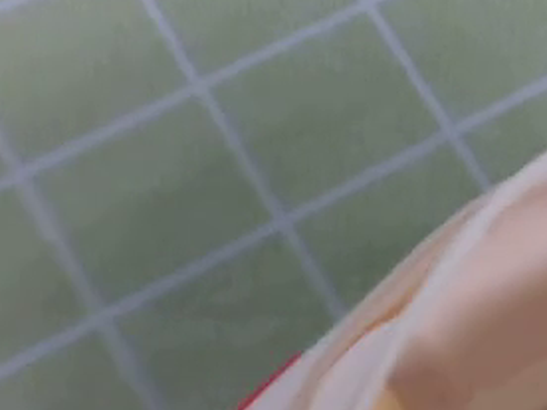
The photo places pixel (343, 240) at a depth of 0.292 meters.
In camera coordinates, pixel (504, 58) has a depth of 0.317 meters.
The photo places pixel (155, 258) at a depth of 0.285 meters.
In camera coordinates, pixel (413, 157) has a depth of 0.303 meters.
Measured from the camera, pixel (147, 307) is 0.280 meters away.
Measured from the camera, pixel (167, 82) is 0.302 meters away.
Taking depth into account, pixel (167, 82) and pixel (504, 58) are 0.088 meters apart.
